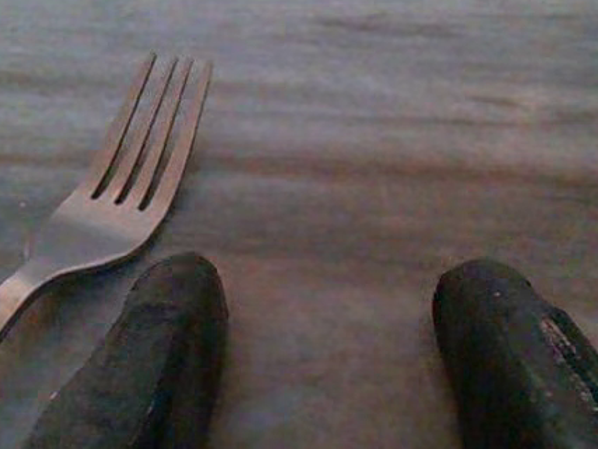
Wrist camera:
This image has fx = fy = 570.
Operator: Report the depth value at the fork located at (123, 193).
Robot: I'd estimate 131 mm.
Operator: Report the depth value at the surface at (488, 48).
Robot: I'd estimate 192 mm.
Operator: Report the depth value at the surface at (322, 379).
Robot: I'd estimate 97 mm.
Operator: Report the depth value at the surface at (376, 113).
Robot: I'd estimate 160 mm.
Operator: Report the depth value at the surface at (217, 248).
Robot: I'd estimate 123 mm.
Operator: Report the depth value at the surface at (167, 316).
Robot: I'd estimate 75 mm.
